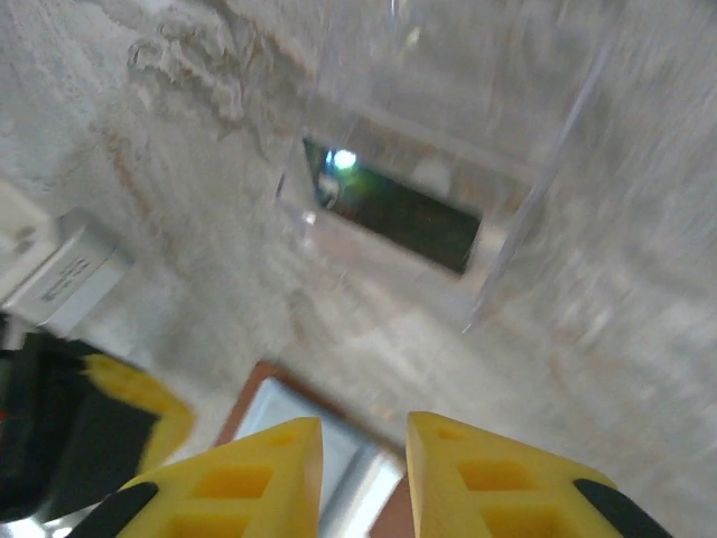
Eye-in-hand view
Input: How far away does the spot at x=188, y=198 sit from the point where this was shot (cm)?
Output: about 27.3 cm
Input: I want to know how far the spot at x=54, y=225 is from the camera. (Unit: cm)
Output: about 15.4 cm
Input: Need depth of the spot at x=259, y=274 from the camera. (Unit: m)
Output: about 0.256 m
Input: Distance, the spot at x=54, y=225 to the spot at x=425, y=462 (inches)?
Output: about 6.0 in
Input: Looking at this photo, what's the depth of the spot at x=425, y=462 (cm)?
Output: about 7.1 cm
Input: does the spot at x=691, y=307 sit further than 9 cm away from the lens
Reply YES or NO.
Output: YES
